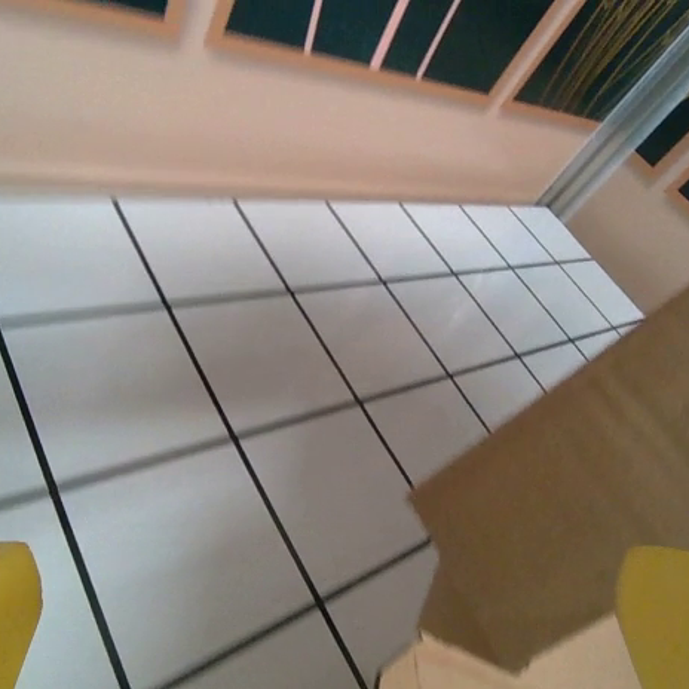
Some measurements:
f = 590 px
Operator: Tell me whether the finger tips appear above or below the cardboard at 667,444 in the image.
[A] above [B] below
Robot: [B]
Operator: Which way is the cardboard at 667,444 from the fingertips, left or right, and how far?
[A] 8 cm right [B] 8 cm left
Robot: [A]
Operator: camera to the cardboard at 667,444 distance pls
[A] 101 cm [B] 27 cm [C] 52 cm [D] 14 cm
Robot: [D]
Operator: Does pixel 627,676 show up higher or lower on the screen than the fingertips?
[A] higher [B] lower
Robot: [B]
